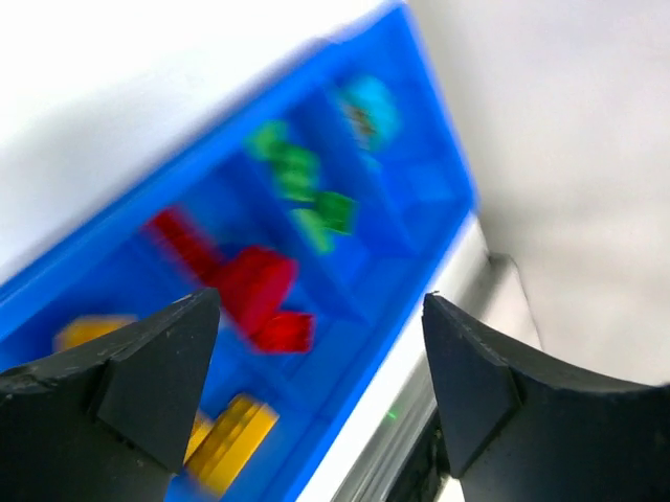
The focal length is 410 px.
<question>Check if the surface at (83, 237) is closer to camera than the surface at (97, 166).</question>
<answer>Yes</answer>
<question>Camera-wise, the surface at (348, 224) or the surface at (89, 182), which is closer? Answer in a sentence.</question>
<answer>Measured from the camera, the closer of the surface at (348, 224) and the surface at (89, 182) is the surface at (89, 182).</answer>
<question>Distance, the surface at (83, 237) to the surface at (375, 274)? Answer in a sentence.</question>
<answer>A straight line from the surface at (83, 237) to the surface at (375, 274) would be 25.3 centimetres long.</answer>
